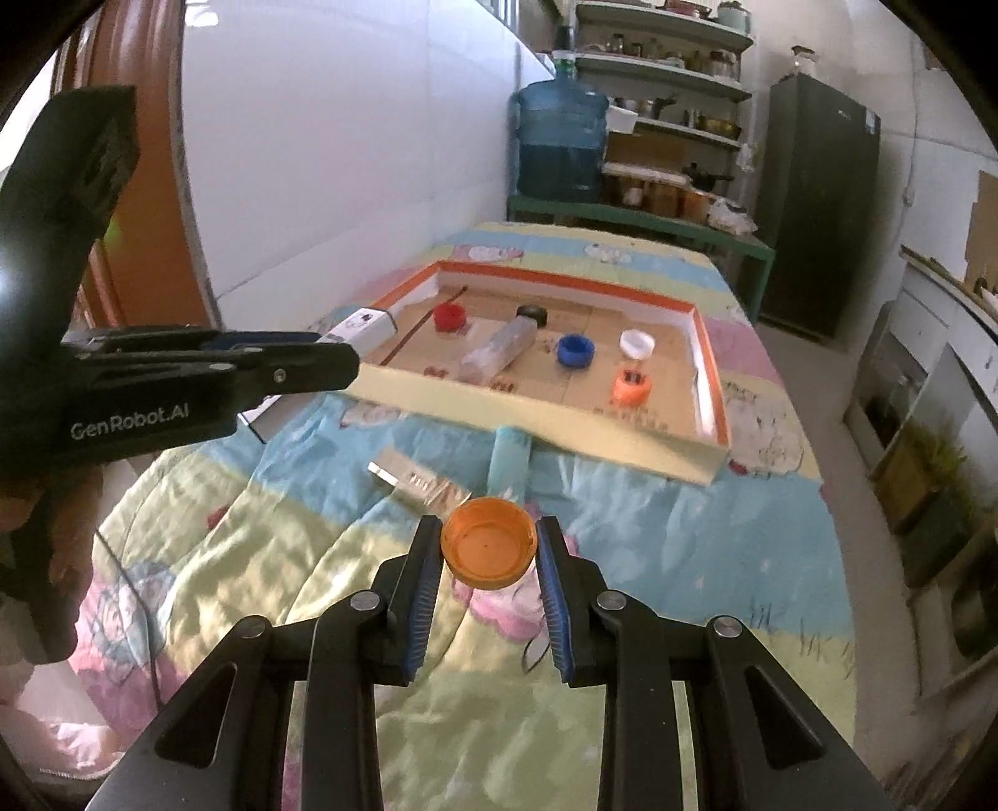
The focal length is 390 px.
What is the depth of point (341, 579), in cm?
17.1
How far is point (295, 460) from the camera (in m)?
0.23
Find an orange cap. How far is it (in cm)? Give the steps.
Pixel: (490, 536)
Opposite edges: (483, 589), (494, 498)
Size in the image = √((494 − 483)² + (589 − 498)²) = 92 px
Physical size ≈ 3.0 cm
Depth = focal length × physical size ÷ size in the image = 390 × 3.0 ÷ 92 = 12.7 cm
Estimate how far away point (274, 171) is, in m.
0.27
